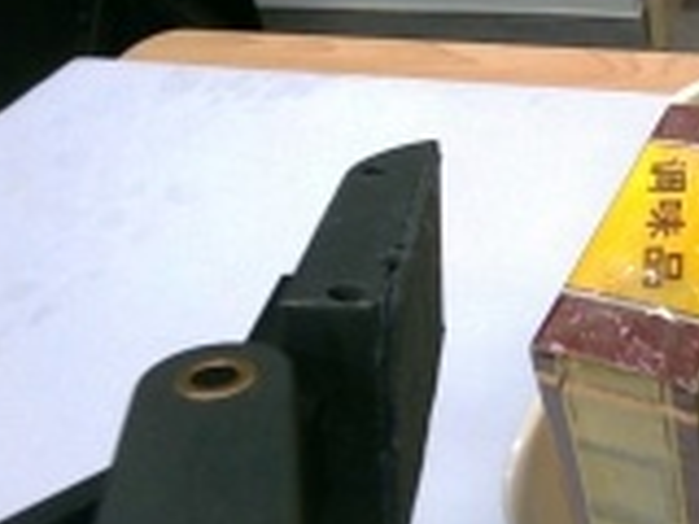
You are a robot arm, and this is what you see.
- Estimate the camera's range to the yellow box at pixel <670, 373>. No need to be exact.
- 12 centimetres
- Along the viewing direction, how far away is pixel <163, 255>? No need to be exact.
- 38 centimetres
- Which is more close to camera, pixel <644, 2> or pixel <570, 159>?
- pixel <570, 159>
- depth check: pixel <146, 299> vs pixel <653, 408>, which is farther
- pixel <146, 299>
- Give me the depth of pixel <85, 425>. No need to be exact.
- 33 centimetres
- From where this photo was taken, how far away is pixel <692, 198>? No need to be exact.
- 14 centimetres
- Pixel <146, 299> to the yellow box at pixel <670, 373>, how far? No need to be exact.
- 27 centimetres
